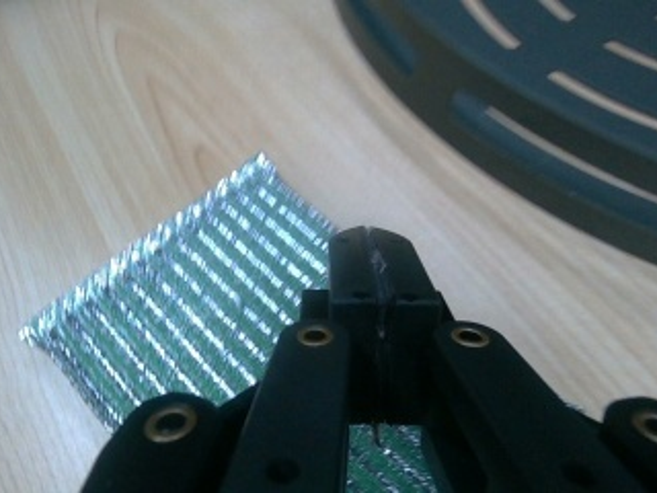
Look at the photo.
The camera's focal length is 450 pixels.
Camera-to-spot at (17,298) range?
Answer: 6 in.
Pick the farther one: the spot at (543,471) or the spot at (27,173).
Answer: The spot at (27,173).
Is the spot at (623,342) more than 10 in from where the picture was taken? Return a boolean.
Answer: False
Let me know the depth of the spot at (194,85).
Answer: 8 in.
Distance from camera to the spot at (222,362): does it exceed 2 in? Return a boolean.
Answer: True
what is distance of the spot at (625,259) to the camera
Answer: 6 in.
